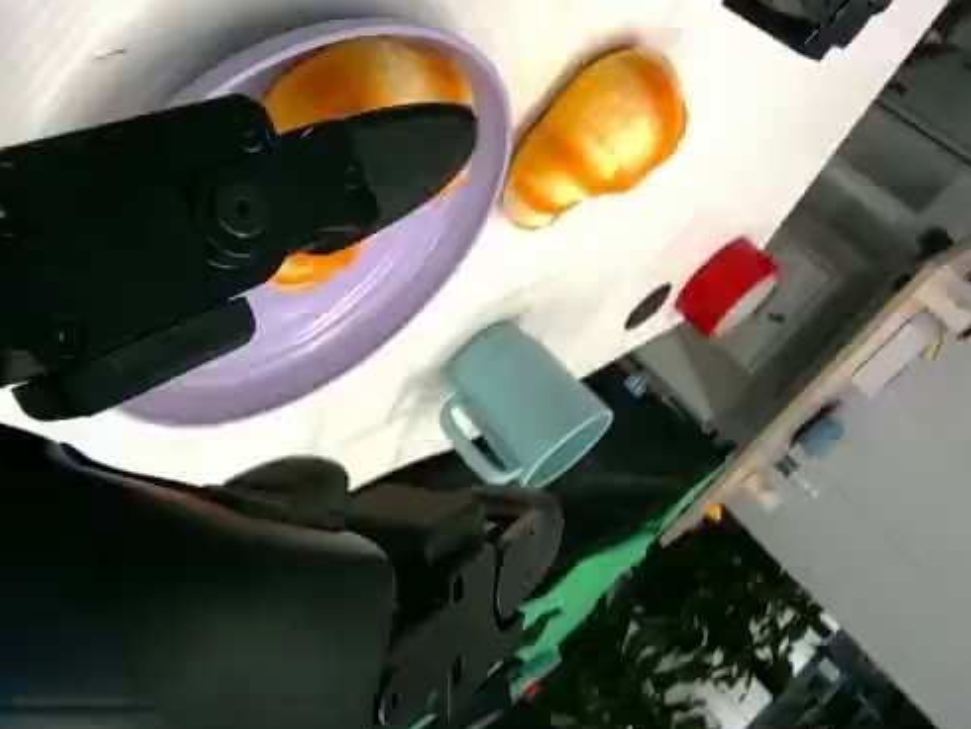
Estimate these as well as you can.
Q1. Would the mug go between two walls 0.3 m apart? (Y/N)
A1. Y

